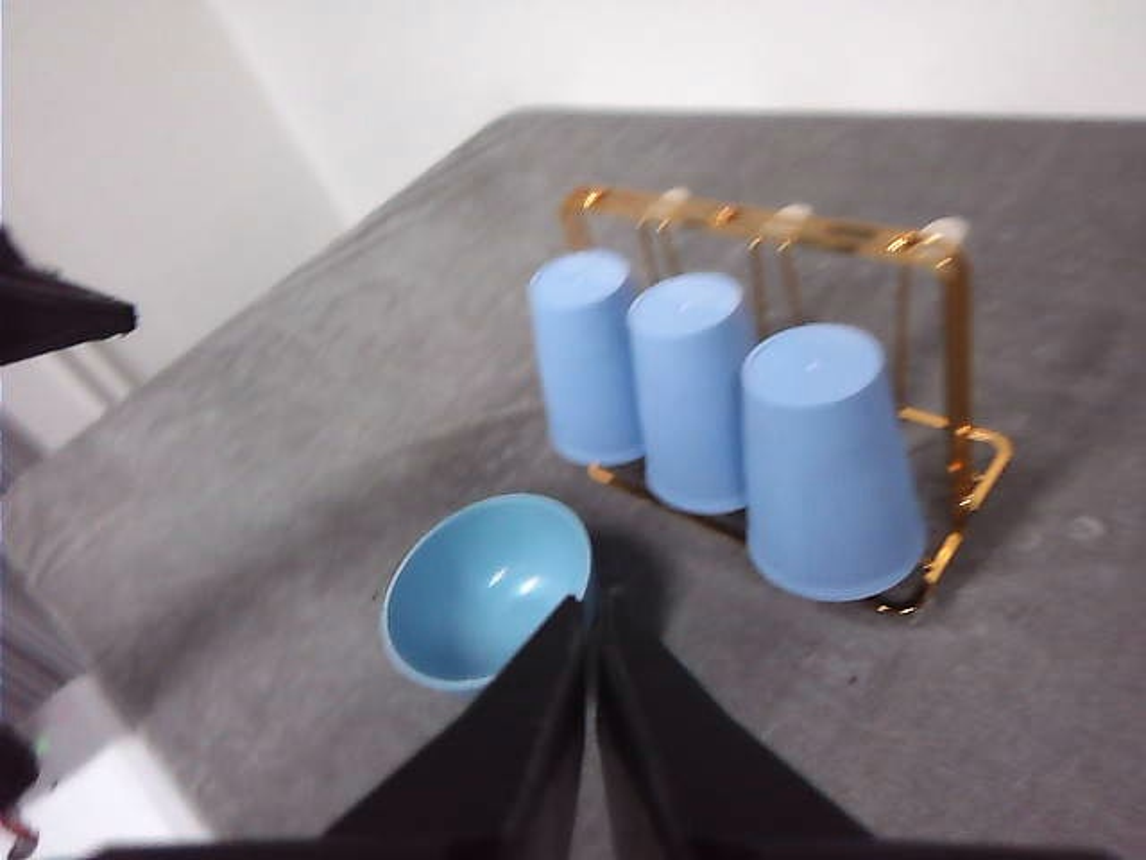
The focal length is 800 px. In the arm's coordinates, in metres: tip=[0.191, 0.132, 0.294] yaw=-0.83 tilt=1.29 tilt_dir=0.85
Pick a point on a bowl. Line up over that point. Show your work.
Bowl: at (489, 588)
Where the gripper would land: below the picture
Gap right in the picture ≈ -0.149 m
Gap up in the picture ≈ 0.240 m
Picture right, in the arm's axes = (cos(yaw), sin(yaw)) = (cos(-0.83), sin(-0.83)) = (0.675, -0.738)
Picture up, in the arm's axes = (-sin(yaw), cos(yaw)) = (0.738, 0.675)
Move = gap right × picture right + gap up × picture up = -0.149 × (0.675, -0.738) + 0.240 × (0.738, 0.675) = (0.077, 0.272) m
Goal = tip + move = (0.191, 0.132) + (0.077, 0.272) = (0.268, 0.404) m
Distance to move = √(0.077² + 0.272²) = 0.283 m
Already lined up (within 0.02 m)? 0.283 ≥ 0.02, so no
